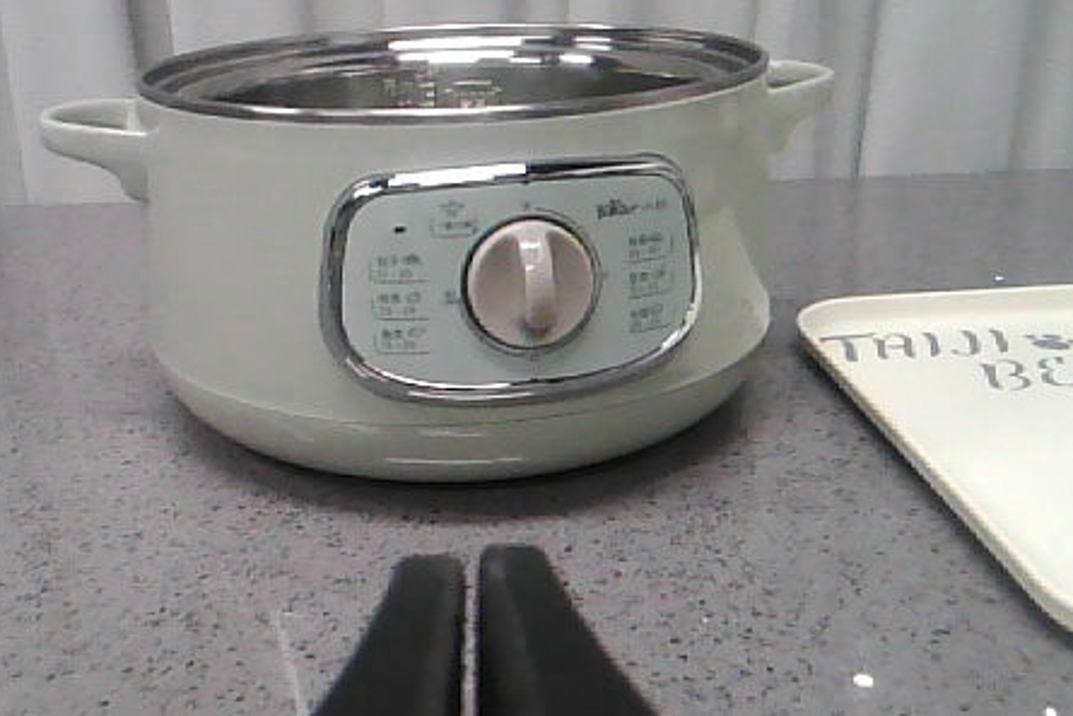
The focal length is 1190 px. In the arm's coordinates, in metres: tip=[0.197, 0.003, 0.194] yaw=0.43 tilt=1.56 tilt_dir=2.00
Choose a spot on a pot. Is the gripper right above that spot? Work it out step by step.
Pot: at (466, 259)
Spot straight below the gripper: below the image
Offset right in the image ≈ 0.005 m
Offset up in the image ≈ 0.237 m
Image right, in the arm's axes = (cos(yaw), sin(yaw)) = (cos(0.43), sin(0.43)) = (0.909, 0.417)
Image up, in the arm's axes = (-sin(yaw), cos(yaw)) = (-0.417, 0.909)
Move = offset right × image right + offset up × image up = 0.005 × (0.909, 0.417) + 0.237 × (-0.417, 0.909) = (-0.094, 0.218) m
Goal = tip + move = (0.197, 0.003) + (-0.094, 0.218) = (0.103, 0.221) m
Length of the move = √((-0.094)² + 0.218²) = 0.237 m
Lined up (within 0.02 m)? 0.237 ≥ 0.02, so no
